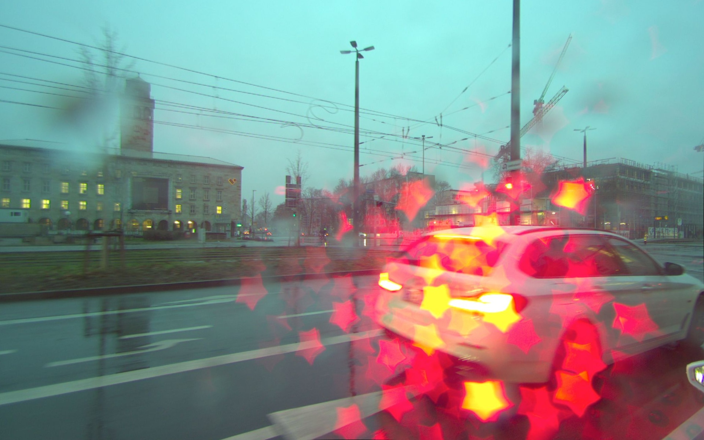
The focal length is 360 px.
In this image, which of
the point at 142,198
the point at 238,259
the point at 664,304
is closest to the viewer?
the point at 664,304

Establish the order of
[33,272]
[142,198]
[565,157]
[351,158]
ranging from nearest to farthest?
[33,272] → [565,157] → [351,158] → [142,198]

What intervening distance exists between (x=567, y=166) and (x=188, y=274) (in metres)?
14.9

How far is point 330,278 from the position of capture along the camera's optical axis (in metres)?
9.71

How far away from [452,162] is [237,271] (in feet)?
38.6

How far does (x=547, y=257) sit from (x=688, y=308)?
273 cm

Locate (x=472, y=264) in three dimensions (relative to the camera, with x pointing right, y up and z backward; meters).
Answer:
(1.04, -0.36, -3.19)

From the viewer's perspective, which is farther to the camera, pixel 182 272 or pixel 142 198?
pixel 142 198

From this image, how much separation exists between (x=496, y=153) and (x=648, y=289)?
44.5ft

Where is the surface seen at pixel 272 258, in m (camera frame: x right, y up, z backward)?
(-2.86, -1.20, -12.52)

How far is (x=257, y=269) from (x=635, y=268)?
7960 millimetres

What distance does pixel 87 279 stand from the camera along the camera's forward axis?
761 centimetres

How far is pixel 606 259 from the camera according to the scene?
3.53 meters

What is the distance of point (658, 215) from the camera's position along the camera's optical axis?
56.0 meters

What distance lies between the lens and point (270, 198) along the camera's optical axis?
4648 centimetres

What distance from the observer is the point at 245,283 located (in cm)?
848

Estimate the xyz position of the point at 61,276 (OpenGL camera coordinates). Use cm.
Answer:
(-649, -114, -798)

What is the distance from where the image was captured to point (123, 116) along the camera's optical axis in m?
9.15

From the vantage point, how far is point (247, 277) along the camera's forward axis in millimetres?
8654

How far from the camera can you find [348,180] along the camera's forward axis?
24969 mm

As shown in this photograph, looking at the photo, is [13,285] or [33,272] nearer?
[13,285]

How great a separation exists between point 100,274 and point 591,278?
31.4 feet

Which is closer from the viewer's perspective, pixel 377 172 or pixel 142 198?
pixel 377 172
